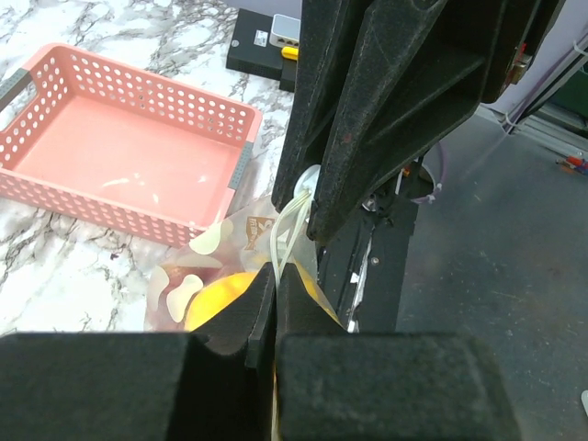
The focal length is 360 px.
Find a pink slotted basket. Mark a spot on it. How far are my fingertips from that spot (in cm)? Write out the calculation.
Where the fingertips would meet: pixel (280, 270), depth ≈ 14.9 cm
Pink slotted basket: pixel (119, 156), depth ≈ 50.5 cm
Ahead = object depth - fingertip depth = 50.5 - 14.9 = 35.6 cm
Right of the fingertips ≈ -24.3 cm
Down from the fingertips ≈ -11.5 cm
Total distance = sqrt(ahead^2 + right^2 + down^2) = sqrt(35.6^2 + (-24.3)^2 + (-11.5)^2) = 44.6 cm
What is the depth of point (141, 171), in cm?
50.1
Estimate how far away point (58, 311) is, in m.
0.390
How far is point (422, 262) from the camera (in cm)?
54.1
